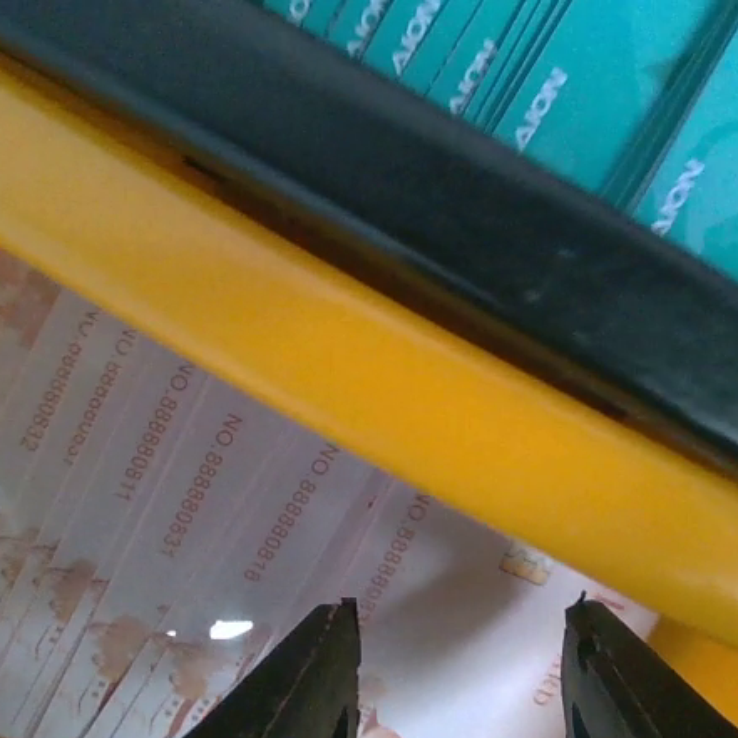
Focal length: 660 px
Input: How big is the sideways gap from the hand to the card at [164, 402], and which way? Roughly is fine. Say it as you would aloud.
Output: Left: five centimetres
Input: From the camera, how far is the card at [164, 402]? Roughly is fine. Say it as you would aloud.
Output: Eleven centimetres
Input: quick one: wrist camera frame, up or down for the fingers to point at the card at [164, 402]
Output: Up
